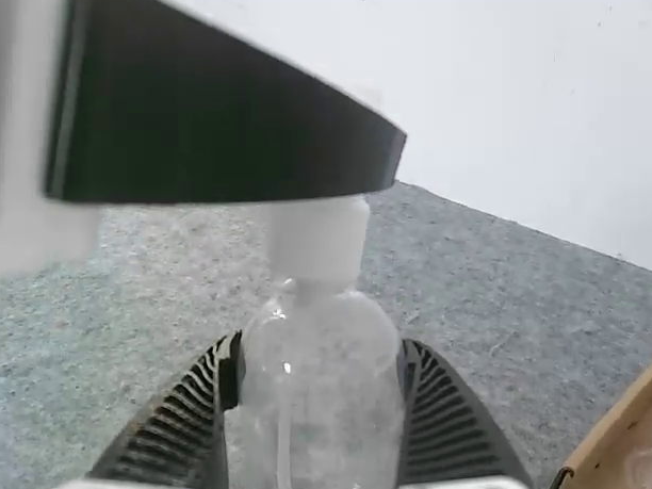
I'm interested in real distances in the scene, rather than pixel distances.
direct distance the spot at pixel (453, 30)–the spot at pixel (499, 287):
24.0 centimetres
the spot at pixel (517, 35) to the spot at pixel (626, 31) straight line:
8.5 centimetres
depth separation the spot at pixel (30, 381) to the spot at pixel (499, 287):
10.3 centimetres
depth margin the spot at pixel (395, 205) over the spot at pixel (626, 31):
16.7 centimetres
